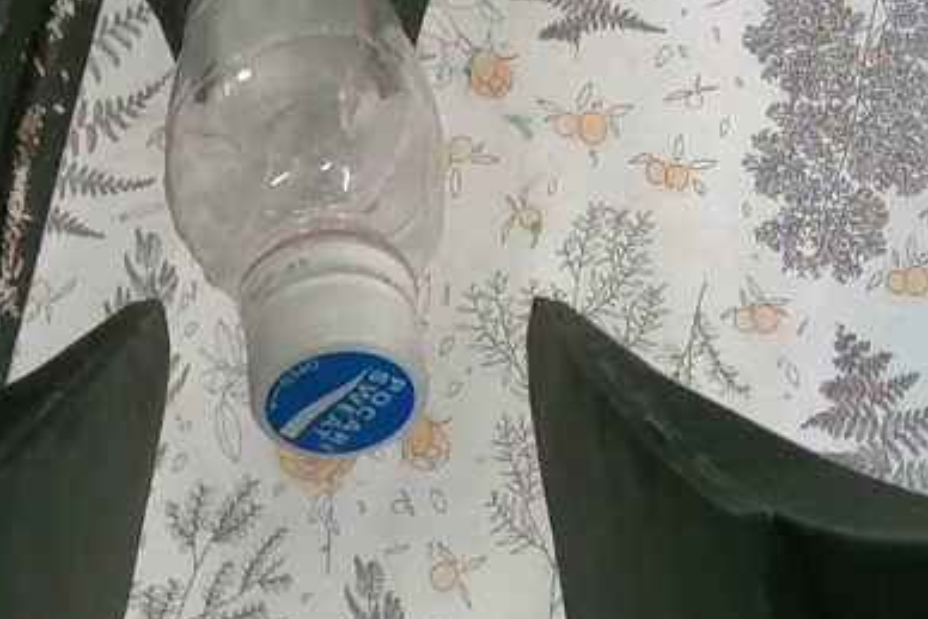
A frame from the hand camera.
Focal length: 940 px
Sorting by position in the frame with the highest in the image listed first, which of the bottle at pixel (304,130) or the cap at pixel (326,304) comes first?
Options: the bottle | the cap
the bottle

The bottle at pixel (304,130) sits toward which compass direction, east or west, if this photo was taken with the camera level and looking south?
Options: west | east
east

